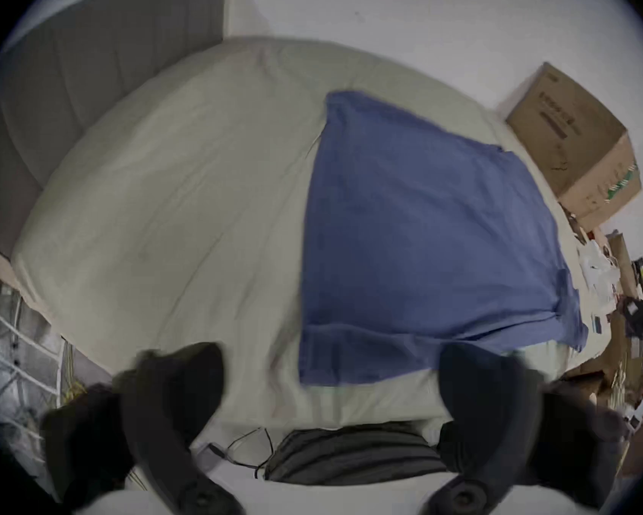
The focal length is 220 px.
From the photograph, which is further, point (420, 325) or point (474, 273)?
point (474, 273)

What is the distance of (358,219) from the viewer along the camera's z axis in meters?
0.224

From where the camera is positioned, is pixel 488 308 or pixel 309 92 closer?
pixel 488 308

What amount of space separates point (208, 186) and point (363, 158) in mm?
201

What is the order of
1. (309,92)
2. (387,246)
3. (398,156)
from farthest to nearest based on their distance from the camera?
(309,92) > (398,156) > (387,246)

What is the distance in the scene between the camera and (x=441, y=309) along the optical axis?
0.199m

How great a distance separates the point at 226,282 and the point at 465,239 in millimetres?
287

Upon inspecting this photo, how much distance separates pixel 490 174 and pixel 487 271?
0.244 meters

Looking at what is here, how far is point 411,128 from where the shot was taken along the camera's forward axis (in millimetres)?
336

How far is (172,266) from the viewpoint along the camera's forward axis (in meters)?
0.170

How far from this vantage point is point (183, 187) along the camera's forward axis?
205 mm

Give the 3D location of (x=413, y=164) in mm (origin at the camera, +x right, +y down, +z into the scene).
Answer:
(139, -140, 287)

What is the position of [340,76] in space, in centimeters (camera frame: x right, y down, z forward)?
(4.2, -44.0, 40.4)

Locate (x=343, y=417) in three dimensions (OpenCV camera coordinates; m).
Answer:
(0.017, 0.132, 0.147)

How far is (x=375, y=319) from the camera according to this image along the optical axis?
0.612 ft

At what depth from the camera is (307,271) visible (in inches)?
7.59

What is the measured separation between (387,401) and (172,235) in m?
0.254

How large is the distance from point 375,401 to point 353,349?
0.053 meters

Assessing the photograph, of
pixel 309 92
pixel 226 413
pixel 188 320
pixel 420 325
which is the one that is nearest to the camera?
pixel 226 413

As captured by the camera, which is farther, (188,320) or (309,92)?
(309,92)

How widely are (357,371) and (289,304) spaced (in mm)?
81

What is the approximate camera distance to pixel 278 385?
5.90 inches

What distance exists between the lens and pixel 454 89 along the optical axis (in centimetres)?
66.2
